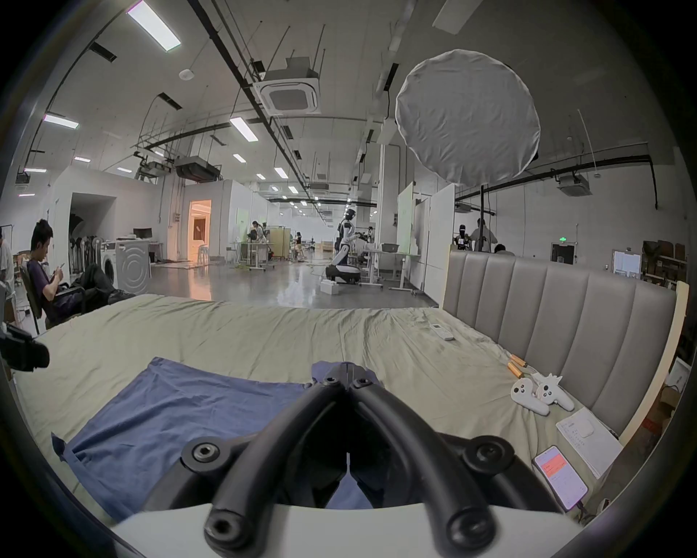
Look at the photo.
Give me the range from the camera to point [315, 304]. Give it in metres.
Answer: 2.839 m
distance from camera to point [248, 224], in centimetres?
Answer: 701.0 cm
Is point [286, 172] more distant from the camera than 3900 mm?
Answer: yep
